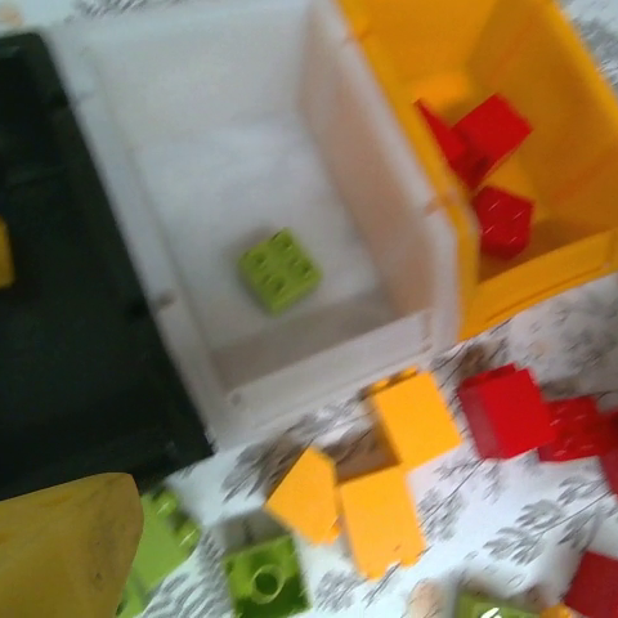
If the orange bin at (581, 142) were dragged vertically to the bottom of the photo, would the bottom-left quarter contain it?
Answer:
no
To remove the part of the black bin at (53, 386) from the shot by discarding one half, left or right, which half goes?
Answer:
left
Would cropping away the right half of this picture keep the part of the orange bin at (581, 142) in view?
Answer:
no
